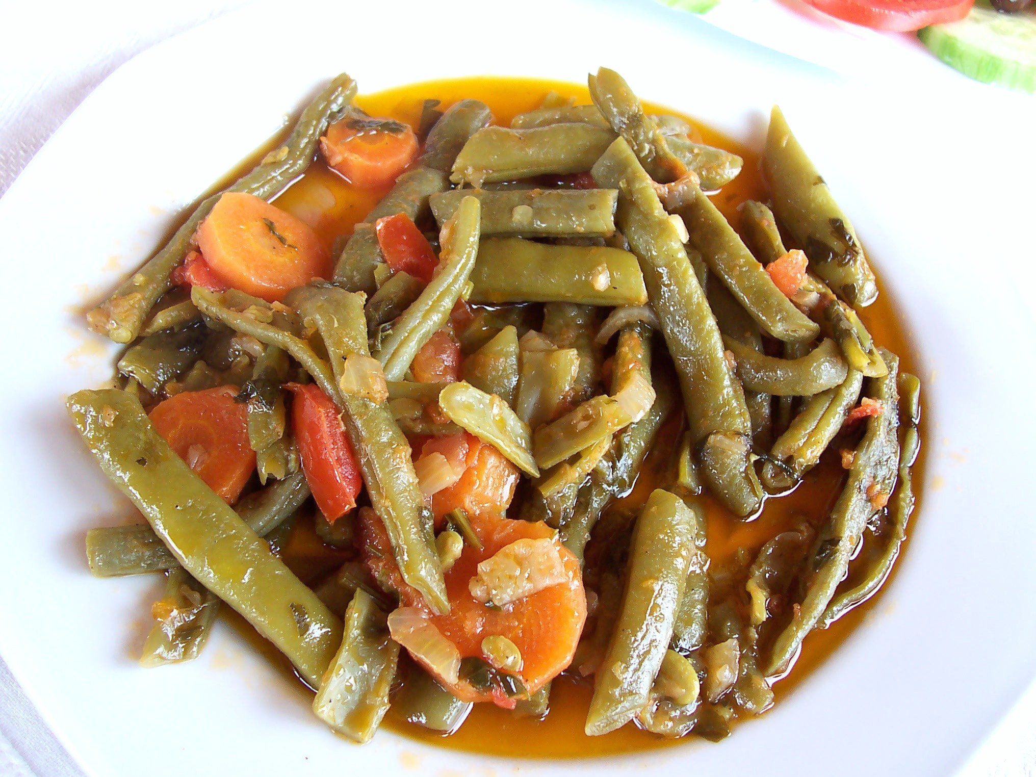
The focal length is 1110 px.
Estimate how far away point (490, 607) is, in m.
0.202
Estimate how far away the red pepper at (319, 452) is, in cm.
21.9
